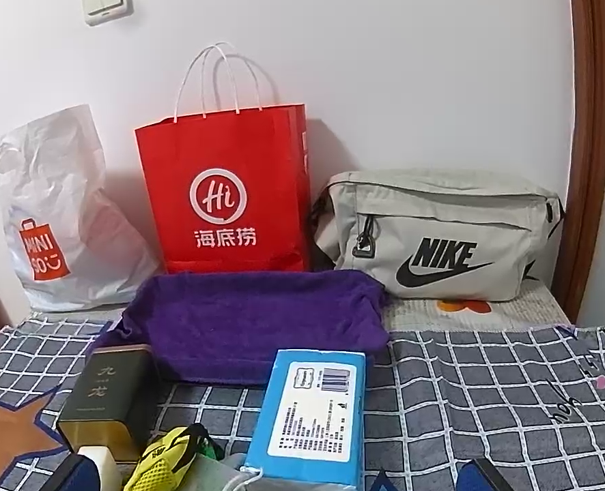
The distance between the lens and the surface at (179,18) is 60.7 cm.
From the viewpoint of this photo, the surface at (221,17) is 60.6 cm away.
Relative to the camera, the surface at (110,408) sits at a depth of 33.4 cm.
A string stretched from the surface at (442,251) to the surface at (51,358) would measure 57.4 cm.
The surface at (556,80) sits 59.6 cm from the camera.
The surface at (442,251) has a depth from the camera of 56.9 cm.
